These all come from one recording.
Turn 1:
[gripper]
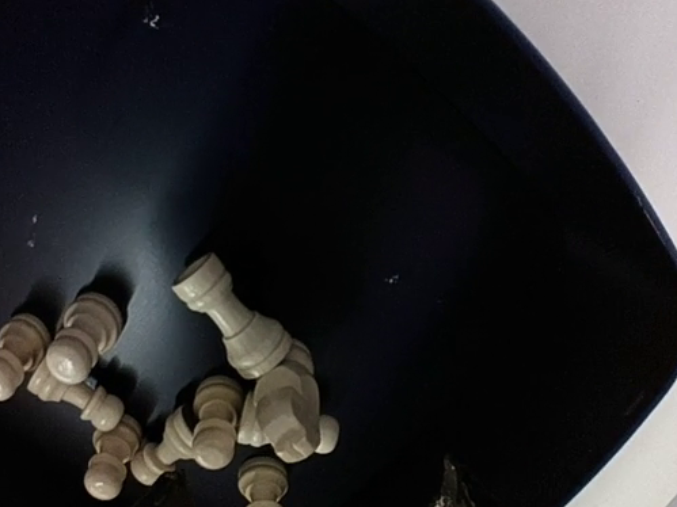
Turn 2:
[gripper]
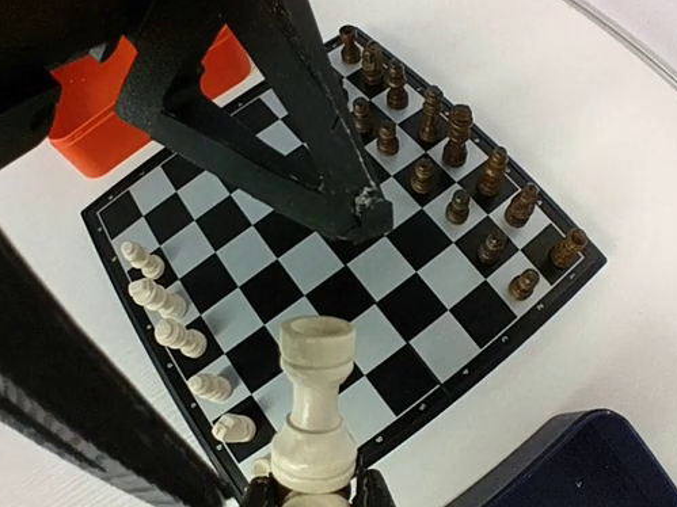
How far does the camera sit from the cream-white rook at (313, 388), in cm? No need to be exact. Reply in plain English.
Maybe 8 centimetres.
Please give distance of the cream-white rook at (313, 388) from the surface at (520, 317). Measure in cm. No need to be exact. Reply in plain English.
I get 23 centimetres.
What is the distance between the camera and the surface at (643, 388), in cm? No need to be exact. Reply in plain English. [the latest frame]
Approximately 26 centimetres.
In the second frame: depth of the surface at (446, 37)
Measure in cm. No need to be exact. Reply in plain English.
Depth: 38 centimetres.
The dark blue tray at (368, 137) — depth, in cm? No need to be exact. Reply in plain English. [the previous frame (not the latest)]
Close to 11 centimetres.
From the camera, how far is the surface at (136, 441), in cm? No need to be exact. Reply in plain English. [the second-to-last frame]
Roughly 12 centimetres from the viewpoint.
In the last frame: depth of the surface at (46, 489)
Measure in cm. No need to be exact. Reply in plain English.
Depth: 27 centimetres.
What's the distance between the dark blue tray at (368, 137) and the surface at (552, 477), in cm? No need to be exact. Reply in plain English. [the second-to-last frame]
approx 9 centimetres
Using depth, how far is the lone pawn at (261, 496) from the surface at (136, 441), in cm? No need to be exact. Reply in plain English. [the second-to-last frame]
I'd say 4 centimetres.
